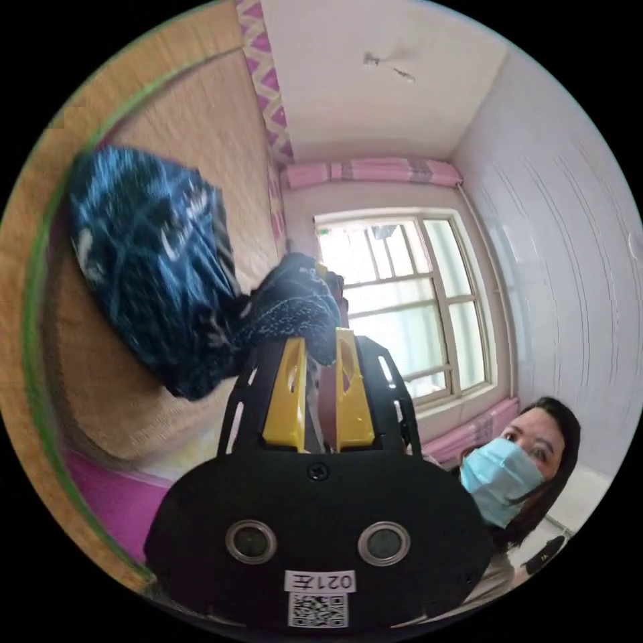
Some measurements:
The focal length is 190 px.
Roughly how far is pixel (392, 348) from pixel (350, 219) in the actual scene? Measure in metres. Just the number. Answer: 1.44
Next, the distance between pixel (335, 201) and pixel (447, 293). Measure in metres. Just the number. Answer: 1.61
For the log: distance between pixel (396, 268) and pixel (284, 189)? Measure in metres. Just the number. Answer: 1.52
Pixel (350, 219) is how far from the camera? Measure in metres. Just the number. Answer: 1.82
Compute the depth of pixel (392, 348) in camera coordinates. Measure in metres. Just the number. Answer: 1.88
